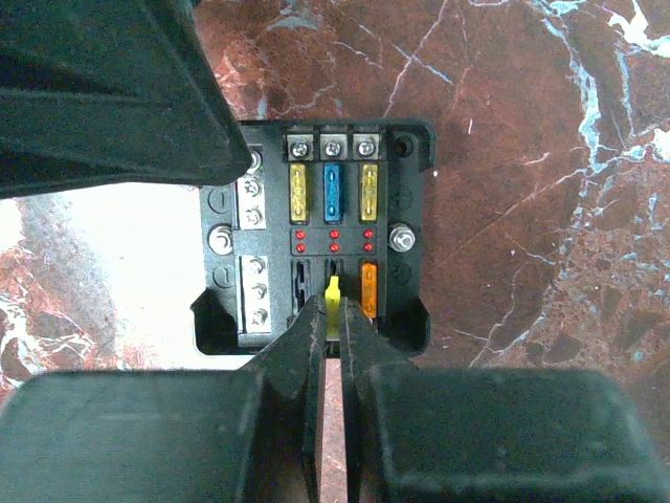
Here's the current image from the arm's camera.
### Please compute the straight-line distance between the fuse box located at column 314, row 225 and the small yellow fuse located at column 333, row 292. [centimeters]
3 centimeters

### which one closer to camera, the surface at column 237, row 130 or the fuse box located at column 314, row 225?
the surface at column 237, row 130

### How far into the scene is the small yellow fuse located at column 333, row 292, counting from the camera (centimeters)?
14 centimeters

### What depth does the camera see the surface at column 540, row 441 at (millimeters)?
30 millimeters

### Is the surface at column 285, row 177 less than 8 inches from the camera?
yes

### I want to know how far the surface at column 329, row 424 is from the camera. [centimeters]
19 centimeters

